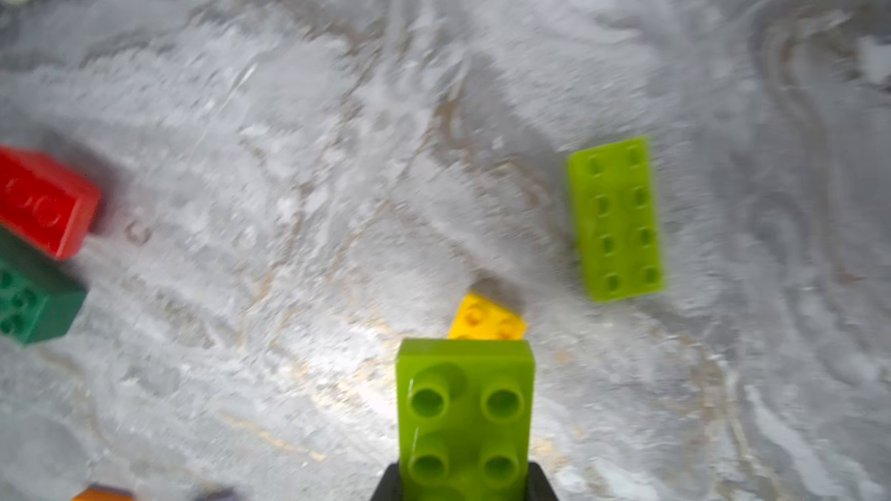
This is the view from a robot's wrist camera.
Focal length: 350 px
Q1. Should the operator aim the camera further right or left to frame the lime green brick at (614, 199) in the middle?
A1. right

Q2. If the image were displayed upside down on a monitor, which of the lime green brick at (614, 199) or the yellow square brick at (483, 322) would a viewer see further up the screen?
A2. the yellow square brick

